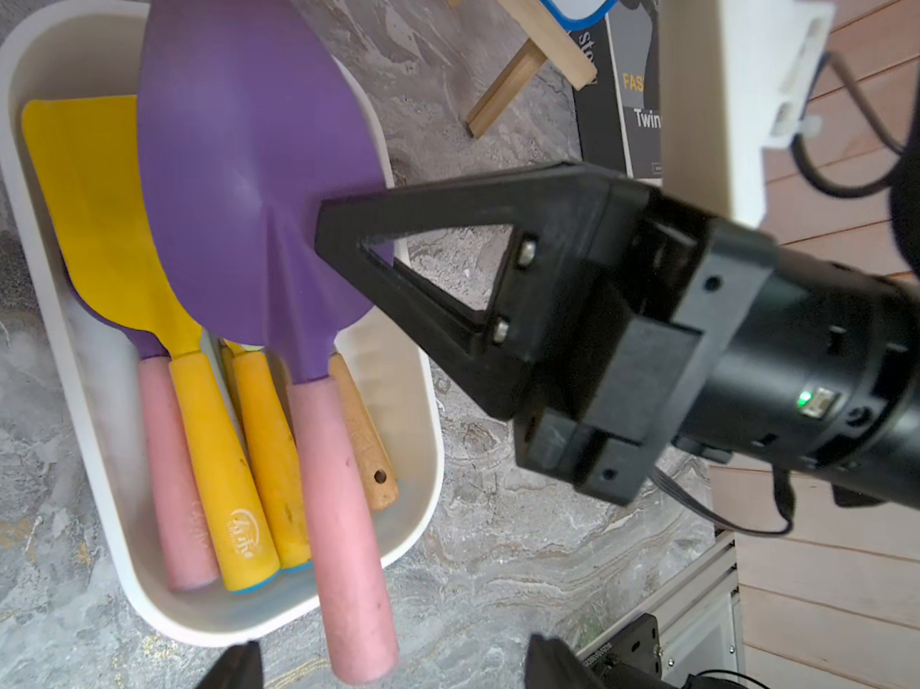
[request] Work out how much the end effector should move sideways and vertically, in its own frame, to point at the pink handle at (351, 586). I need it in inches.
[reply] Left by 0.5 in; down by 1.3 in.
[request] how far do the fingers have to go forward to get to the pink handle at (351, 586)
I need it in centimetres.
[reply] 4.7 cm.
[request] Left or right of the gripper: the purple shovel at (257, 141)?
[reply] Left.
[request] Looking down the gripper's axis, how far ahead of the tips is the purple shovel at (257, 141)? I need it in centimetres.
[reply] 8.0 cm.
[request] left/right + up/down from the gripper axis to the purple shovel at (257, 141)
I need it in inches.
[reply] Left by 1.4 in; up by 3.4 in.
